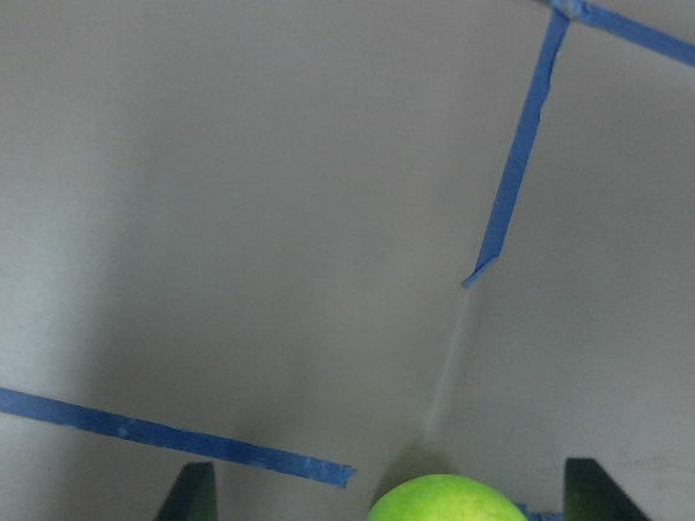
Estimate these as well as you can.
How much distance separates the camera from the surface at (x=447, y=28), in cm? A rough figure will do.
26 centimetres
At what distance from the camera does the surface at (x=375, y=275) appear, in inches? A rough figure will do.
10 inches
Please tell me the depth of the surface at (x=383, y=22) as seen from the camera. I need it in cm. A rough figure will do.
25 centimetres
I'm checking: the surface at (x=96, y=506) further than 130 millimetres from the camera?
Yes
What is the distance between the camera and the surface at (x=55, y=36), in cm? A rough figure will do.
23 centimetres
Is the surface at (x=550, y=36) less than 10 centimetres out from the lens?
No
